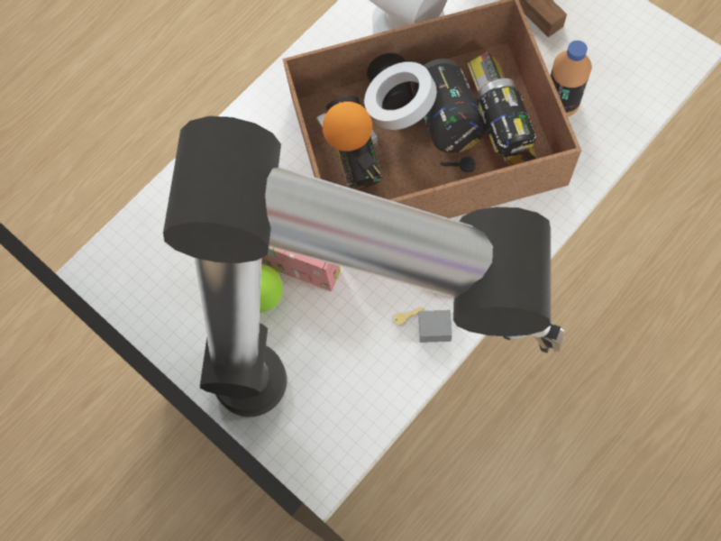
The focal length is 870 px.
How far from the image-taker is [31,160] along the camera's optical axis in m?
2.446

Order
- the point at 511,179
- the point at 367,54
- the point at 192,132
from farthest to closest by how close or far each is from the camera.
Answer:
the point at 367,54, the point at 511,179, the point at 192,132

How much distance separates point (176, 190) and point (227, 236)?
0.178ft

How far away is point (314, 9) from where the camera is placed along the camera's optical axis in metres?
2.575

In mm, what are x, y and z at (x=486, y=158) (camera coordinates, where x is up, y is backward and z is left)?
(188, -1466, -211)

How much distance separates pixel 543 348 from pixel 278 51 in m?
1.744

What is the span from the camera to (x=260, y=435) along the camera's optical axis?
1.324m

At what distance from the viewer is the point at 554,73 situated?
140.1 centimetres

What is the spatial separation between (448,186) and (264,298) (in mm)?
329

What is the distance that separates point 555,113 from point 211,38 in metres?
1.455

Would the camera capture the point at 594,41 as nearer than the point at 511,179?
No

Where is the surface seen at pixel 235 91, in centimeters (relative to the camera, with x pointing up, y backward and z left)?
(51.0, -248.9, 35.6)

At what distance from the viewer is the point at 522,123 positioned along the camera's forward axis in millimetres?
1328

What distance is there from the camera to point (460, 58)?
153.9cm

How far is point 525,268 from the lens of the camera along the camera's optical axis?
74.2 centimetres

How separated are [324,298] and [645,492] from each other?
107.3 cm

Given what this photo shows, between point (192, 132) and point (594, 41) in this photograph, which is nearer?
point (192, 132)

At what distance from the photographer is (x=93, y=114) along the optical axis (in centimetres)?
249.0

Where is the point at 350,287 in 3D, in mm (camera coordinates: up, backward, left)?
(-27, -1401, 17)

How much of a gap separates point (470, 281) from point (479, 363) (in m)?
1.453

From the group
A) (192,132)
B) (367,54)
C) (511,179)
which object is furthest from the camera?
(367,54)

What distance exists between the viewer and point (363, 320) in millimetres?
1380
